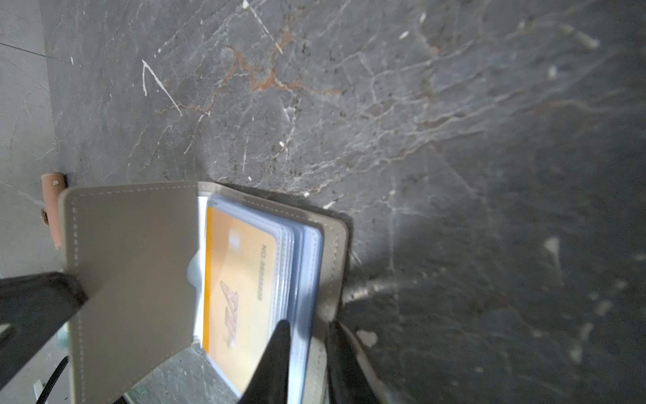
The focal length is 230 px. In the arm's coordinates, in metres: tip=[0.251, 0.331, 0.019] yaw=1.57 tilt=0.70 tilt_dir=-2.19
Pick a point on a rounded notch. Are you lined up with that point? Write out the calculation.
Rounded notch: pixel (194, 276)
Spot straight below the gripper: (316, 327)
Gap right in the image: about -0.088 m
Gap up in the image: about 0.004 m
Image right, in the arm's axes = (cos(yaw), sin(yaw)) = (cos(1.57), sin(1.57)) = (0.001, 1.000)
Image up, in the arm's axes = (-sin(yaw), cos(yaw)) = (-1.000, 0.001)
Move = gap right * image right + gap up * image up = -0.088 * (0.001, 1.000) + 0.004 * (-1.000, 0.001) = (-0.004, -0.088) m
New position = tip + move = (0.251, 0.331) + (-0.004, -0.088) = (0.247, 0.243) m
Length of the move = sqrt((-0.004)^2 + (-0.088)^2) = 0.088 m
Lined up (within 0.02 m)? 0.088 >= 0.02, so no
